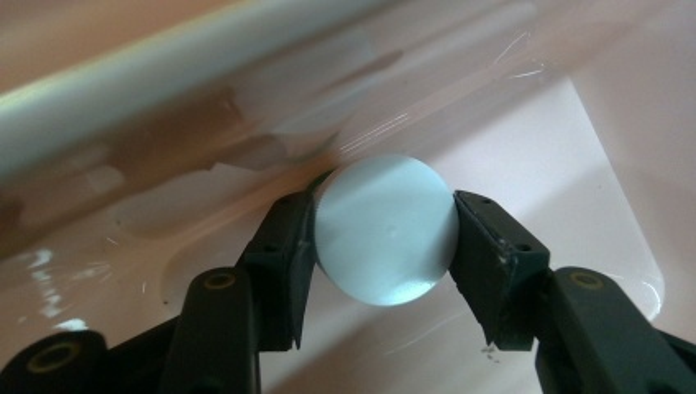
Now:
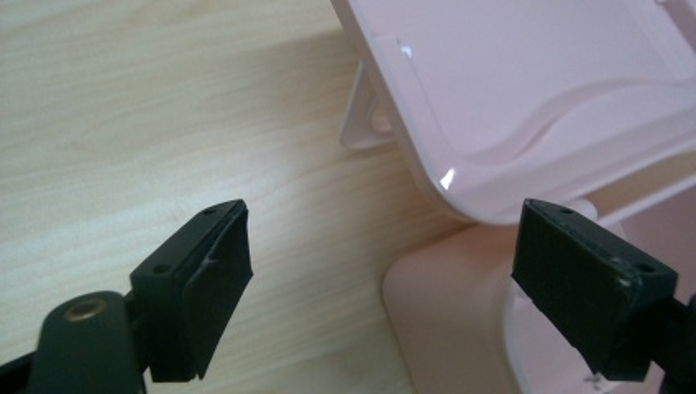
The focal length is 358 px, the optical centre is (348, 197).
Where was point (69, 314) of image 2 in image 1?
on the gripper
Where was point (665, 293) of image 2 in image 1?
on the gripper
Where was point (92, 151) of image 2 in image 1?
out of view
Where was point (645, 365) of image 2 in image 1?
on the gripper
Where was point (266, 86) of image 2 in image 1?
out of view
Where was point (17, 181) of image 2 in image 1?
out of view
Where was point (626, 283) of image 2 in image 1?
on the gripper
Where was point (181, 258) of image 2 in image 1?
on the gripper
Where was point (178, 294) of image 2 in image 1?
on the gripper
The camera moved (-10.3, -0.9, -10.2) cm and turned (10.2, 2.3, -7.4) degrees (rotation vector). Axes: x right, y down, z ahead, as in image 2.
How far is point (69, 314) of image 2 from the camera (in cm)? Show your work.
In image 1: it moves with the camera, so can't triangulate
Depth ≈ 6.0 cm
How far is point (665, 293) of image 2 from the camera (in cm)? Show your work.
In image 1: it moves with the camera, so can't triangulate
Depth ≈ 6.3 cm
